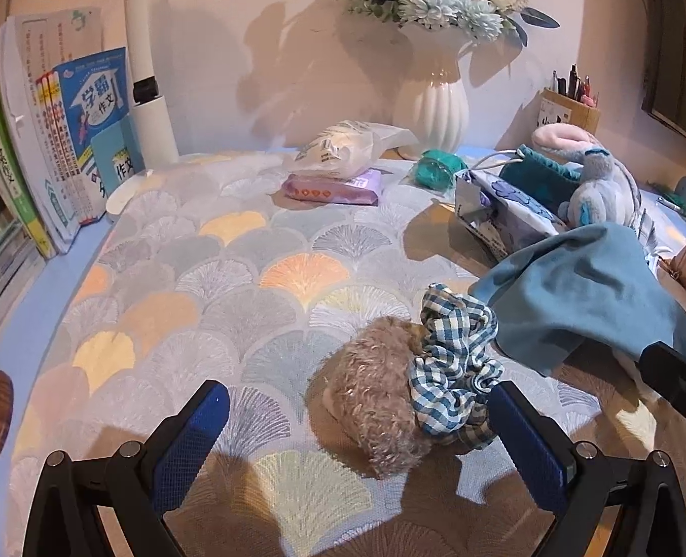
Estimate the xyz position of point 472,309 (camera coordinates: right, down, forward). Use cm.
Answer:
(5.5, 1.3, 12.3)

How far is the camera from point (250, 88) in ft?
1.14

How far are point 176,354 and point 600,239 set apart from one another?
24.5 cm

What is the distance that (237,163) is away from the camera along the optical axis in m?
0.33

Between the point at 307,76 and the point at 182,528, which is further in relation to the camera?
the point at 307,76

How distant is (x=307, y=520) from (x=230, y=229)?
21.2 centimetres

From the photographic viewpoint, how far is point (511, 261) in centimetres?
16.7

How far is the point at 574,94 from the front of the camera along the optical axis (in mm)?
284

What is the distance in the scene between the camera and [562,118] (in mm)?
307

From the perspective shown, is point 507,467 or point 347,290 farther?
point 347,290

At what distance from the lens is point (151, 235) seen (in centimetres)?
23.7

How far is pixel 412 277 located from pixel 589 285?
11.1cm

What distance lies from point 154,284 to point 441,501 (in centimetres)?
21.9

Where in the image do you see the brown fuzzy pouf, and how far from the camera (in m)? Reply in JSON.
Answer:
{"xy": [375, 410], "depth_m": 0.101}

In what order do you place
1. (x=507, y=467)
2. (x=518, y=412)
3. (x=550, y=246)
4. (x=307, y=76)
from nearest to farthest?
(x=518, y=412)
(x=507, y=467)
(x=550, y=246)
(x=307, y=76)

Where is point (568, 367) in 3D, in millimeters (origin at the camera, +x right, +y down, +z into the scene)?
(128, 49, 138)

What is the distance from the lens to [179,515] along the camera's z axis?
0.300 feet

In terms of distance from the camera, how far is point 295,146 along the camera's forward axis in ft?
1.35
